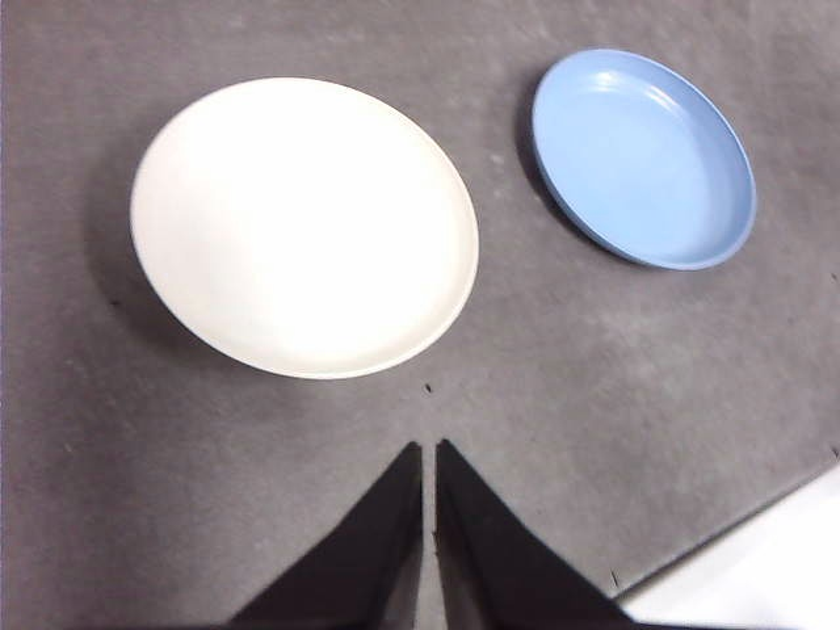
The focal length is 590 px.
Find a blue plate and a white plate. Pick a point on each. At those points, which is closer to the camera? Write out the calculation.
Blue plate: at (643, 160), depth ≈ 49.5 cm
White plate: at (305, 230), depth ≈ 37.9 cm
Depths: 37.9 < 49.5
Answer: white plate
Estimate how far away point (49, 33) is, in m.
0.373
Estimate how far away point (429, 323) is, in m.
0.363
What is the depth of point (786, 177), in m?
0.551
